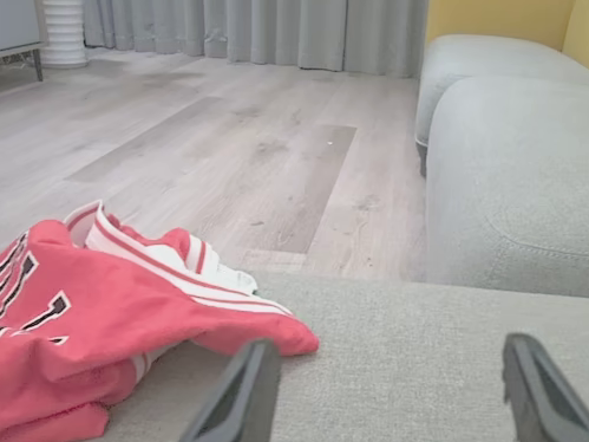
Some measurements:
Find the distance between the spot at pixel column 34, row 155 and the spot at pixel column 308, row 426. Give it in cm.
186
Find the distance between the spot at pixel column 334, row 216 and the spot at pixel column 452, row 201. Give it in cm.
73
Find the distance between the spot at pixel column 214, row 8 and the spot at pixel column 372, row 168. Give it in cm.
233
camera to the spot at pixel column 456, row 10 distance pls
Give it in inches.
110
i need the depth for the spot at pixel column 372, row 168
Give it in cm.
196
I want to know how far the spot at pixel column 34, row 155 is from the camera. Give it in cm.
194
